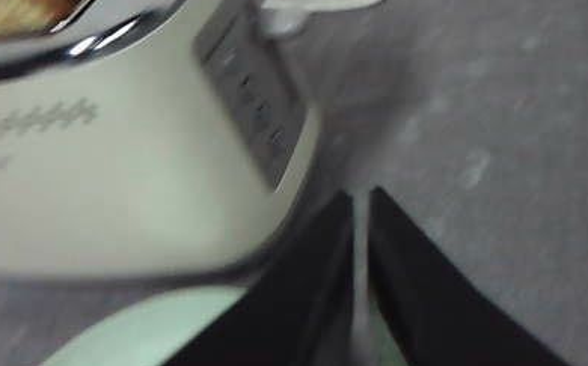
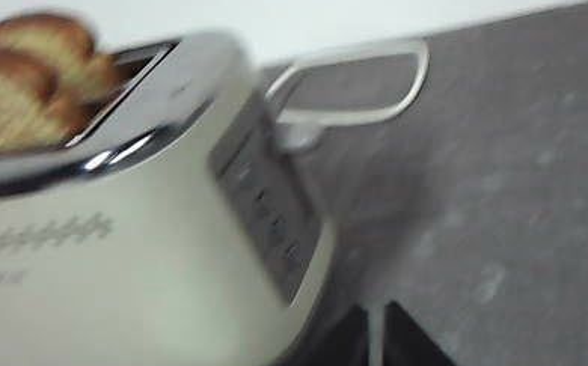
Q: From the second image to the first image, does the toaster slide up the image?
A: Yes
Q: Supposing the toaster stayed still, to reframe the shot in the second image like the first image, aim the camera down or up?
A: Down
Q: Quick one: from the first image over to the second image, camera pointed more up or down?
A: Up
